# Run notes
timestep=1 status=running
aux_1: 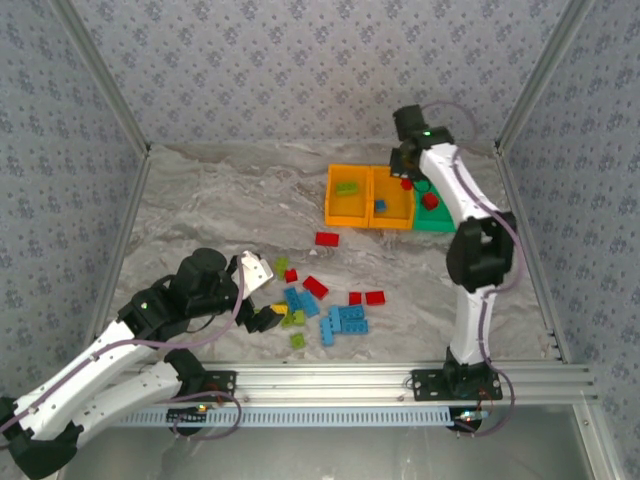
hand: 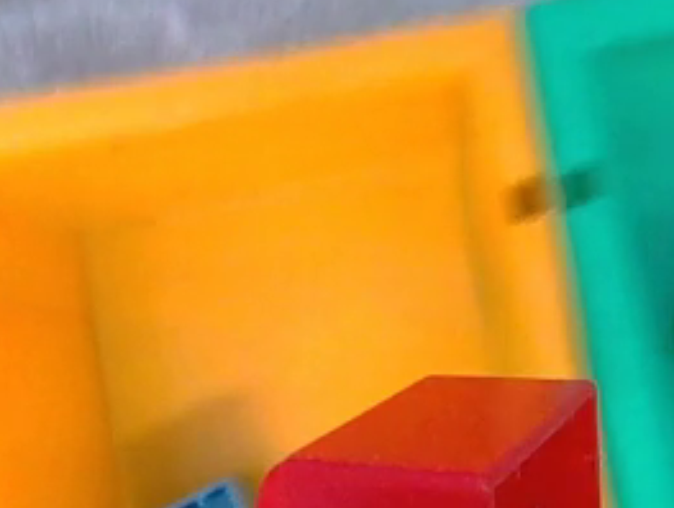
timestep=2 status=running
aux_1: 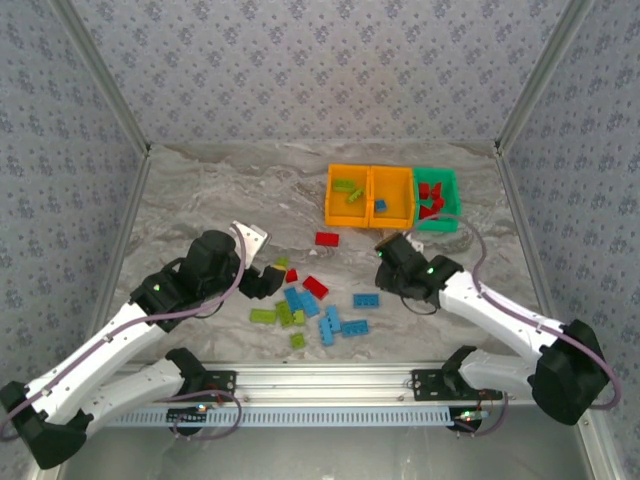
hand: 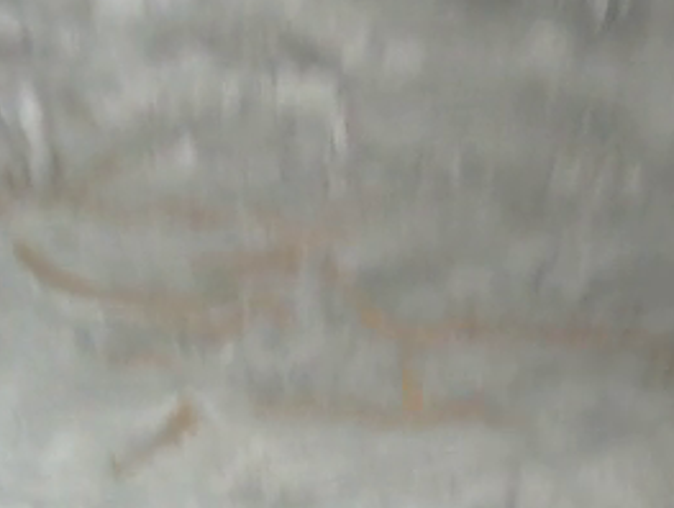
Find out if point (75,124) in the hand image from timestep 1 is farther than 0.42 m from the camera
no

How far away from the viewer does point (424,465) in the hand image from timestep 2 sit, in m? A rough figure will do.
0.18

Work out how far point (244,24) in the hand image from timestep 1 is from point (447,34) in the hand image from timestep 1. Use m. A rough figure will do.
0.10

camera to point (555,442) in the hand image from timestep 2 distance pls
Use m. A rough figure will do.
0.18

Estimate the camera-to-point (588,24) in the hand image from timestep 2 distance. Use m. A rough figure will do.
0.18

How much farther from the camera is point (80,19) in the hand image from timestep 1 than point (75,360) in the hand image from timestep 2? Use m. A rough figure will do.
0.07

